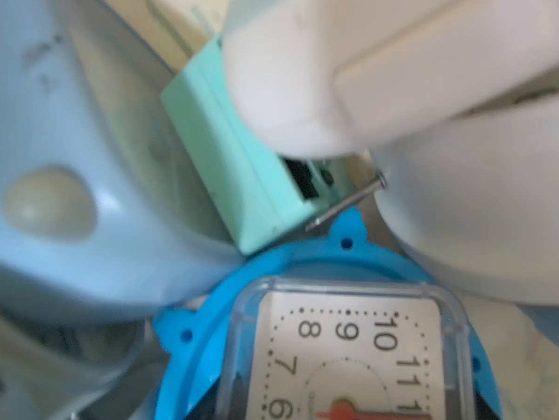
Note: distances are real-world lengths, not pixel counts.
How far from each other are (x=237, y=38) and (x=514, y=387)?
17.1 cm

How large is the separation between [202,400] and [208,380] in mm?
20

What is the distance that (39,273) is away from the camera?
0.073m

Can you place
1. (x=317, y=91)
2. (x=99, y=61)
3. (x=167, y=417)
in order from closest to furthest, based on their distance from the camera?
(x=317, y=91), (x=99, y=61), (x=167, y=417)

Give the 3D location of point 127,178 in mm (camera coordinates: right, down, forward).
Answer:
(-29, -6, 70)

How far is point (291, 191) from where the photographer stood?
88 mm

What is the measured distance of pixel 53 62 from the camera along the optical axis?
0.071 metres

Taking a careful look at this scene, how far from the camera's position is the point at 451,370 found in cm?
6.1

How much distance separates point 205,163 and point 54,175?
3.5cm

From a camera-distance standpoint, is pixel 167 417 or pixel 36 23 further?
pixel 167 417

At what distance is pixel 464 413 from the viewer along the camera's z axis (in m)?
0.059

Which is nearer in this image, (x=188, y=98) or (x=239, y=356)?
(x=239, y=356)

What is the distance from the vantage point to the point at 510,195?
5.7 centimetres

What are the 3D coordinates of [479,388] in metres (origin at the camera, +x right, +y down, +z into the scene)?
(0.058, 0.049, 0.081)

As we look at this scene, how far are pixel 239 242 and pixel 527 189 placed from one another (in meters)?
0.075

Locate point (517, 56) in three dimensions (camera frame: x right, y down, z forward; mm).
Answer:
(35, -21, 40)

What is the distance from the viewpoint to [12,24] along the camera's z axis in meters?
0.073

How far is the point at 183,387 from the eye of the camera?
106 mm

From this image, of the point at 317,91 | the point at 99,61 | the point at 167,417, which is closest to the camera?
the point at 317,91

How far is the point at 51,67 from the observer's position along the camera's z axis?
7.1 cm

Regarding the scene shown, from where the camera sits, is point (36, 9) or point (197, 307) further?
point (197, 307)

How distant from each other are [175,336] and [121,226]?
0.167 ft

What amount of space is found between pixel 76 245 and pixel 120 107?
0.029m
